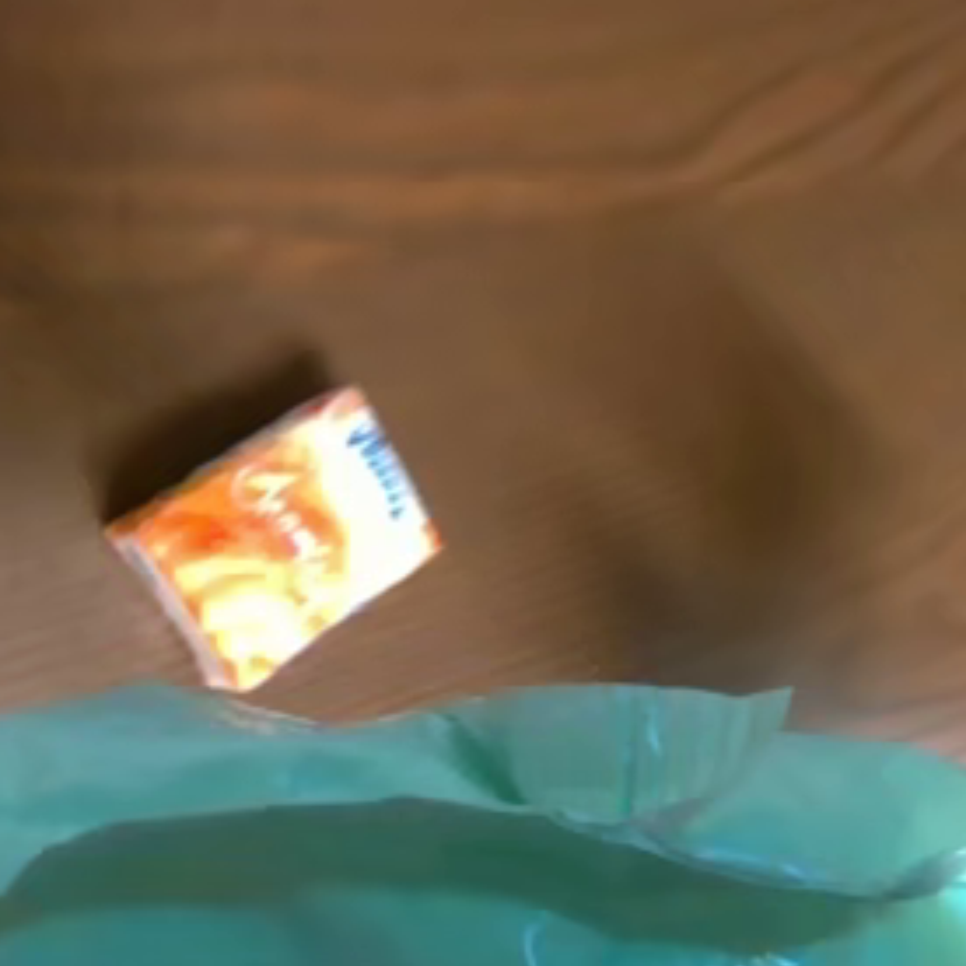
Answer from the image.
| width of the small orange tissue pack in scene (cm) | 7.5 |
